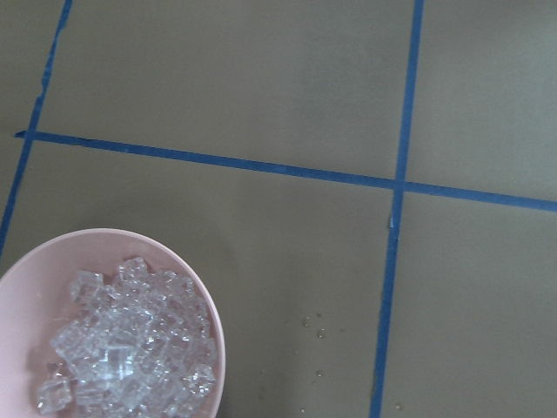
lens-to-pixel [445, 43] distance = 43.3 cm.
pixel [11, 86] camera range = 46.0 cm.
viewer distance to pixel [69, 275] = 36.8 cm.
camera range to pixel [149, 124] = 43.9 cm.
